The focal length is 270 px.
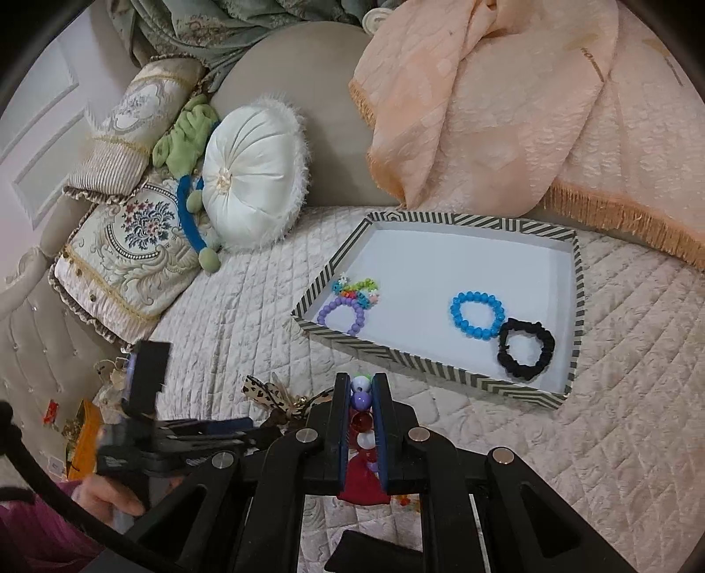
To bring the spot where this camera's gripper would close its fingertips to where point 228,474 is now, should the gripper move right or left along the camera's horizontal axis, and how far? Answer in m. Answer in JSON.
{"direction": "left", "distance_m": 0.034}

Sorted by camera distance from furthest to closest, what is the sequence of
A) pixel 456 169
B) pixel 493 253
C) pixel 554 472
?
pixel 456 169
pixel 493 253
pixel 554 472

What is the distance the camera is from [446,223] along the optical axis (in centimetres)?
37.3

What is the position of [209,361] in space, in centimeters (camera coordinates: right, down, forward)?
(-24.9, 8.3, 41.3)

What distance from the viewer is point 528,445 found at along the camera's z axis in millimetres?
182

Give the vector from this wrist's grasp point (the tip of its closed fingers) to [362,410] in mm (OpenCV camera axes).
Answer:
(2, 6, -17)

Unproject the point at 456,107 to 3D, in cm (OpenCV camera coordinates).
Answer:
(15.1, -30.5, 29.7)

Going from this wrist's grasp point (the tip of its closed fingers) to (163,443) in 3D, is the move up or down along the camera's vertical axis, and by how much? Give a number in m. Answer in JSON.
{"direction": "down", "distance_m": 0.057}

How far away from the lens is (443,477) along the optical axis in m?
0.057

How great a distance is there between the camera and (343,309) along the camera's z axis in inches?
14.57

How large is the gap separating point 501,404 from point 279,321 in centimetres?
32.8

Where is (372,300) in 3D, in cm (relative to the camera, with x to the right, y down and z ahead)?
(2.2, -1.6, 35.2)

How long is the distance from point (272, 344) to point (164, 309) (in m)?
0.485

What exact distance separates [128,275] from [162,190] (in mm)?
297

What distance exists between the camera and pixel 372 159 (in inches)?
15.89

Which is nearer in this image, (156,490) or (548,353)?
(156,490)

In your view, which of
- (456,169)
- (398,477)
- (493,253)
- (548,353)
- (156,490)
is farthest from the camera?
(456,169)

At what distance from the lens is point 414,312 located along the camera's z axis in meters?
0.320

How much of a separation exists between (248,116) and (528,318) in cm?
64.8

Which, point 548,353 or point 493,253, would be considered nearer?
point 548,353

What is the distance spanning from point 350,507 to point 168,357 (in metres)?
0.201

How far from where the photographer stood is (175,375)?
0.436 metres

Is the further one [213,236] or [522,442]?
[213,236]

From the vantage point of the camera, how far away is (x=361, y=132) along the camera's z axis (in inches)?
17.89

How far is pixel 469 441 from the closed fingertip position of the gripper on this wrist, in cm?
15.1

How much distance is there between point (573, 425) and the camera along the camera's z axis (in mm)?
170

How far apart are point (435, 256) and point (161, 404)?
1.805 ft
